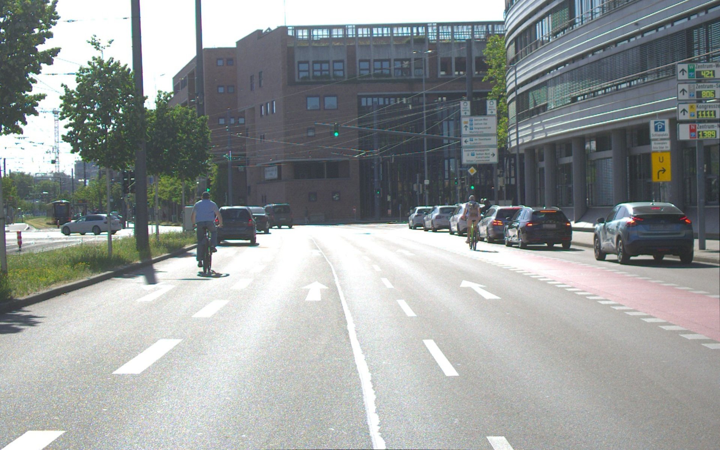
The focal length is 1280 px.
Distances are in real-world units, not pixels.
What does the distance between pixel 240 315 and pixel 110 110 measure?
1844 centimetres

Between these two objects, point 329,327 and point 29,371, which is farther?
point 329,327

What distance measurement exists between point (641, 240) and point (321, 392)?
70.6 feet

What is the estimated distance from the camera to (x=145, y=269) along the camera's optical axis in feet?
94.9

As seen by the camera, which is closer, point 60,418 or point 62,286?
point 60,418

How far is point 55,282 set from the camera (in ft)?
72.8

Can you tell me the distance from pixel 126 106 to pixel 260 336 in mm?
21215

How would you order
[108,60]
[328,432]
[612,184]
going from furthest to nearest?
1. [612,184]
2. [108,60]
3. [328,432]

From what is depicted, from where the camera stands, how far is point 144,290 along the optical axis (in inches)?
879

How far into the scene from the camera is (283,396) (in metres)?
10.4

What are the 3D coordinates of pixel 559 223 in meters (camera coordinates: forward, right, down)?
(43.55, 6.84, 0.11)

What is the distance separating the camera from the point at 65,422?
30.1 ft

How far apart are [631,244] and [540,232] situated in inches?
476

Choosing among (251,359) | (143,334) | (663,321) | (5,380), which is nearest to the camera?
(5,380)

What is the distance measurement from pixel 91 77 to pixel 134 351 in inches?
906

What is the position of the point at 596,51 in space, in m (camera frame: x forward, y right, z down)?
(56.68, 10.53, -7.39)

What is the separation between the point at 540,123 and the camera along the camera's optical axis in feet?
258

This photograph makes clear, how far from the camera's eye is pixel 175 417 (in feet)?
31.2

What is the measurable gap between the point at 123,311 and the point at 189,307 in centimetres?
110

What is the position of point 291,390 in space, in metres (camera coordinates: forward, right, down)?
(10.76, -0.55, 1.42)

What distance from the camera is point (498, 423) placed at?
9.16 meters

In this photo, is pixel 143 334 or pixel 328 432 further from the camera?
pixel 143 334

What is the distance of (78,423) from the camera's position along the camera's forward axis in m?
9.16
